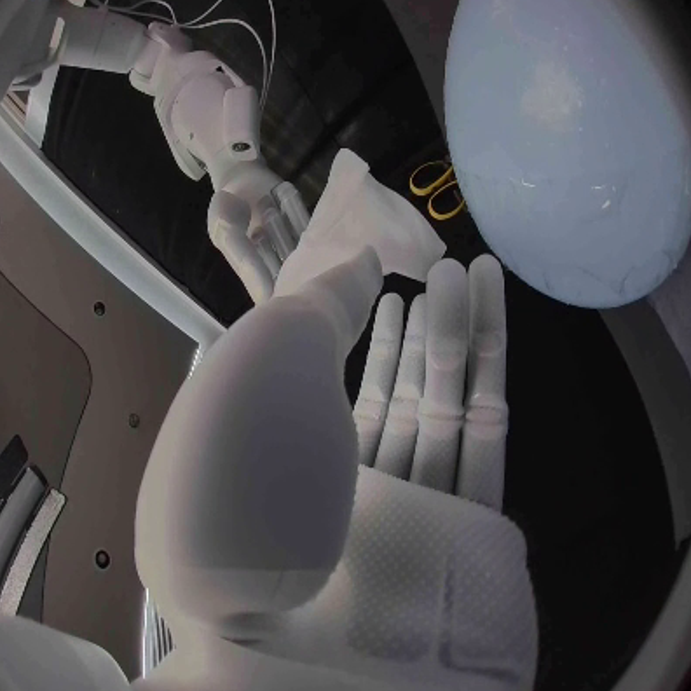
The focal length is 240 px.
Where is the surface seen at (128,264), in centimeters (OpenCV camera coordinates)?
(-128.3, -40.6, 100.2)

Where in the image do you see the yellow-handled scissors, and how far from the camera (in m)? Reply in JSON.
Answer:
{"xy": [440, 189], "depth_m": 0.345}

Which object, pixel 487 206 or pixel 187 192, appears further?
pixel 187 192

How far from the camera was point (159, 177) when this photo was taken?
2.811 feet

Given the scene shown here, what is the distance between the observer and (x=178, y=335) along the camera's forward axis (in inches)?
48.63

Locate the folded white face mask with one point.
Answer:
(367, 220)

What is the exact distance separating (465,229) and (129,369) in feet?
4.883

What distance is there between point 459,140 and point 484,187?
2.7cm

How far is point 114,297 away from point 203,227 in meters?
0.619

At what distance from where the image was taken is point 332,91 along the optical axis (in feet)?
2.634

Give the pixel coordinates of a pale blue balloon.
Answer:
(580, 109)

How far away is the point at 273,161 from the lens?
3.193 ft

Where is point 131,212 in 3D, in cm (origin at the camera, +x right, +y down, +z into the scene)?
(-120.6, -63.6, 92.1)

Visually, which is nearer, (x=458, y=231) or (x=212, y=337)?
(x=458, y=231)

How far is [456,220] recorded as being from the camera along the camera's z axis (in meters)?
0.329

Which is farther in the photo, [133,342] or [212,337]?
[212,337]

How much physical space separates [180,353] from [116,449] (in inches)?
23.78

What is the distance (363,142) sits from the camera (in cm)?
95.9

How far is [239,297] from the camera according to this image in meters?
1.441

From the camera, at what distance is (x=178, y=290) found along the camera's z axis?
1.271 metres
